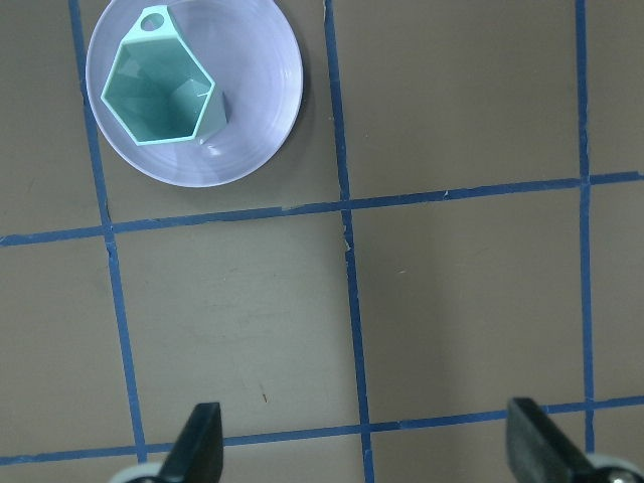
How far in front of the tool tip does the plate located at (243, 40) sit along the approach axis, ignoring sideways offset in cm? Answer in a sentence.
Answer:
Depth-wise, along the approach, the plate located at (243, 40) lies in front of the fingers by 31.5 centimetres.
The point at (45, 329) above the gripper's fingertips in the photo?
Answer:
Yes.
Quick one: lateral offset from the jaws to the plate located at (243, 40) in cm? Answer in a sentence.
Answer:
Lining my fingers up with the plate located at (243, 40) takes a sideways move of 9.2 centimetres to the left.
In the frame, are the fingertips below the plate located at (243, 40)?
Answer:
Yes.
